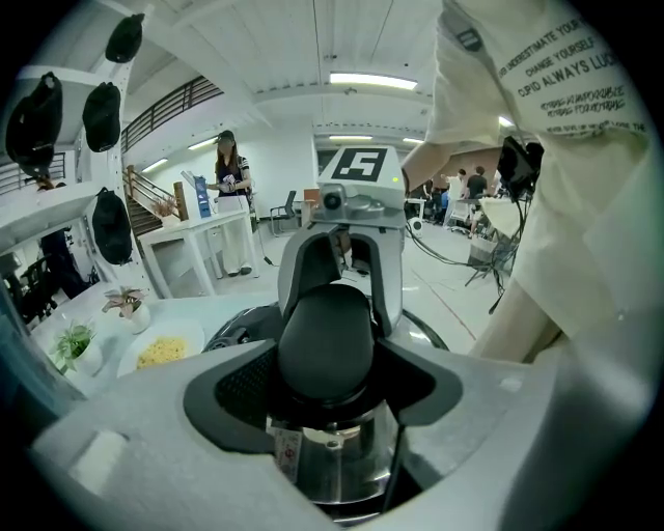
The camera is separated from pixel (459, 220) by 349 centimetres.
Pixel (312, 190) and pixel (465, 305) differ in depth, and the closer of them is pixel (465, 305).
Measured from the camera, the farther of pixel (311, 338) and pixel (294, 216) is pixel (294, 216).
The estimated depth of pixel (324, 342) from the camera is 8 centimetres.
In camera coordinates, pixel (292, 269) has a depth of 14 centimetres.
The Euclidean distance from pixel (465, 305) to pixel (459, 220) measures 374 centimetres.
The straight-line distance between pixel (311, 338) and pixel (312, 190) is 408 centimetres.
